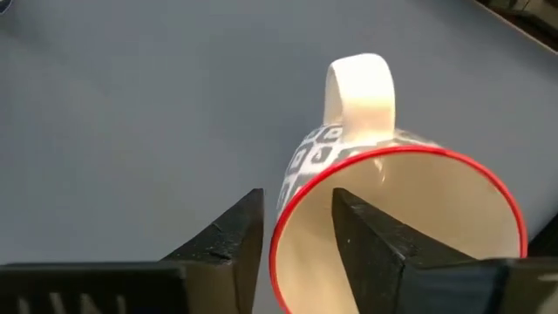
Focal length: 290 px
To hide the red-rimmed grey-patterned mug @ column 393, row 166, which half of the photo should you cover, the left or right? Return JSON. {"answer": "right"}
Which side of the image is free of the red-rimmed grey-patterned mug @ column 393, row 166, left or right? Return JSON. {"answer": "left"}
